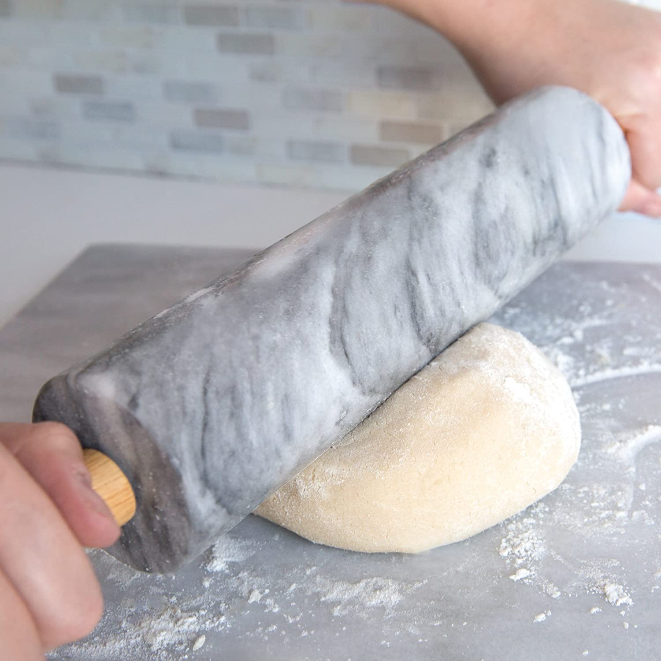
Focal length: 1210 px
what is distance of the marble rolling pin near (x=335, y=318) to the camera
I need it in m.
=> Estimated at 0.408 meters.
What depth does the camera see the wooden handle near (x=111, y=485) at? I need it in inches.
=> Somewhere near 14.5 inches.
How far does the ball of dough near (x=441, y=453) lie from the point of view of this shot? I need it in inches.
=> Looks like 16.9 inches.
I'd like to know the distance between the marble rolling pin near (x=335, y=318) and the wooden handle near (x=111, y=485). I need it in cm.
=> I get 9.4 centimeters.
